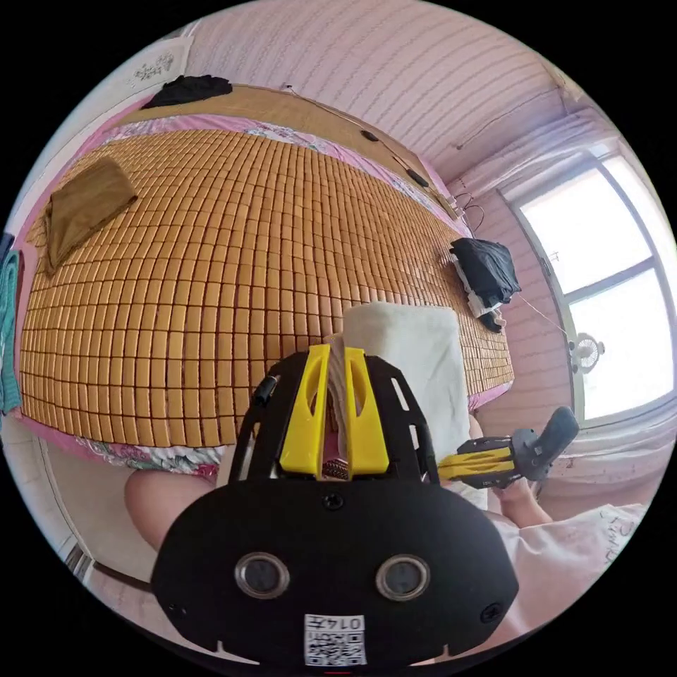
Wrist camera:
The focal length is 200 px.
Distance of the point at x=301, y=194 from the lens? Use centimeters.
41.8

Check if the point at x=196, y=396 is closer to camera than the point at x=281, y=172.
yes

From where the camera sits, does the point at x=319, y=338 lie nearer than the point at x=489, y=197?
yes

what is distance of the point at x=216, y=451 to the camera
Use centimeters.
22.7

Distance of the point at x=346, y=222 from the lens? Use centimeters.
47.1

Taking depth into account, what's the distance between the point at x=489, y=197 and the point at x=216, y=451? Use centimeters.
245.2

